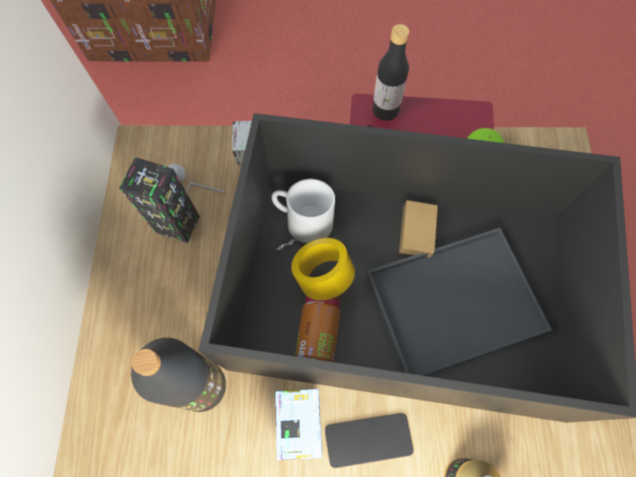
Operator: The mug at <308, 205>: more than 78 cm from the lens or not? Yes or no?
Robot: yes
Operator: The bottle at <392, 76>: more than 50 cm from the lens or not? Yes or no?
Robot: yes
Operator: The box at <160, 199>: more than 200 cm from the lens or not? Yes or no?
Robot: no
